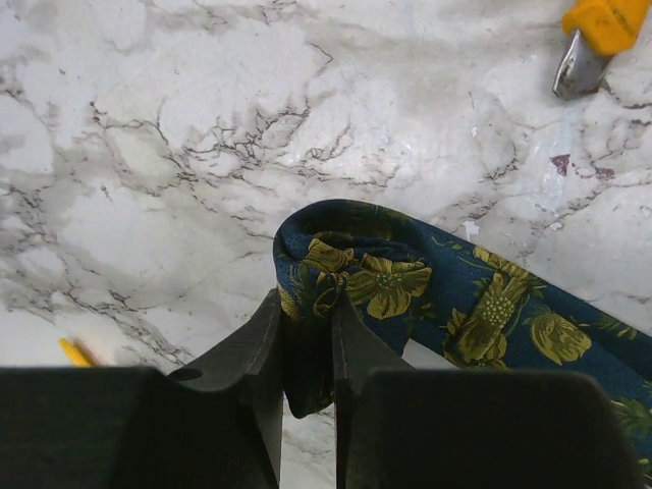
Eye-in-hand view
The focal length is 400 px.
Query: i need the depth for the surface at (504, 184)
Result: around 7.0 in
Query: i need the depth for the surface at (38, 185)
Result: around 10.6 in
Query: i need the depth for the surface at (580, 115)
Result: around 6.5 in
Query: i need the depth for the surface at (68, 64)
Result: around 10.0 in
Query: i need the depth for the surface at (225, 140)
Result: around 8.7 in
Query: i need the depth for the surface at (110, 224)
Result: around 9.9 in
